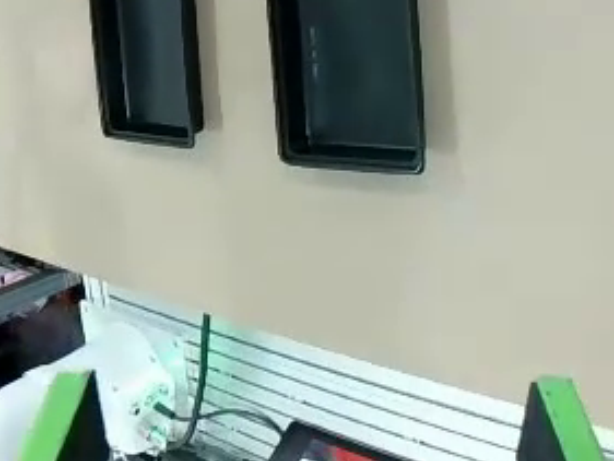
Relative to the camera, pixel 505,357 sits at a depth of 62 centimetres.
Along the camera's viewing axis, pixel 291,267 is 74 centimetres out.
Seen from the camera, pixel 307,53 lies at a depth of 65 centimetres.
